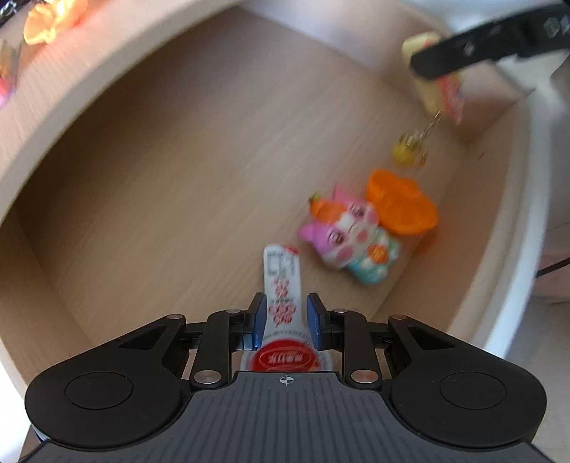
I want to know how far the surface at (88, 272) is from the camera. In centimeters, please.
18.1 cm

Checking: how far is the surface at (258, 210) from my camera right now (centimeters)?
20.2 cm

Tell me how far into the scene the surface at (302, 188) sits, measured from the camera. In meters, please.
0.208 m

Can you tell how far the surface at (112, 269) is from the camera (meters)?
0.184 m

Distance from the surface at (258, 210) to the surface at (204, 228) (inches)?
1.7 in

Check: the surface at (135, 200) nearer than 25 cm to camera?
Yes

